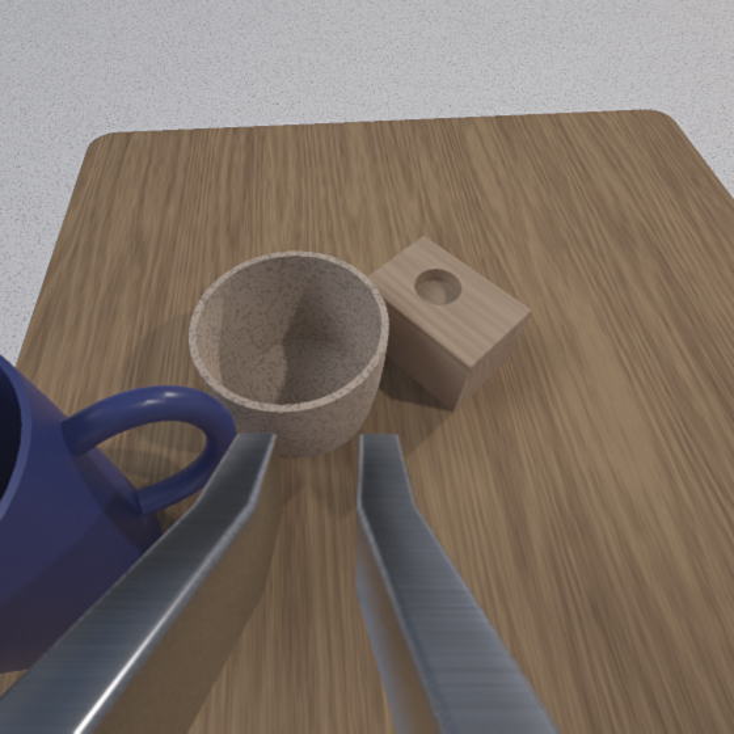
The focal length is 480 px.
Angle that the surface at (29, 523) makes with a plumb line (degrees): 2
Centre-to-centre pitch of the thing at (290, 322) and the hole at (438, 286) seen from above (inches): 2.6
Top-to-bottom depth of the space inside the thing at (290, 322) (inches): 2.0
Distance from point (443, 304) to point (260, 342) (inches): 3.4
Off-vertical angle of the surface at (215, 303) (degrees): 2
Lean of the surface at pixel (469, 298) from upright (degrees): 90
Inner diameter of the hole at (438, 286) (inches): 0.8
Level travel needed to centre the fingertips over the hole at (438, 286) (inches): 4.3
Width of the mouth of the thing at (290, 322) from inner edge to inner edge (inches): 2.6
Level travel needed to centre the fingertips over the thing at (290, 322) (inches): 2.8
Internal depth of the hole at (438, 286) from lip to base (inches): 0.3
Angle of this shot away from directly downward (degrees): 32
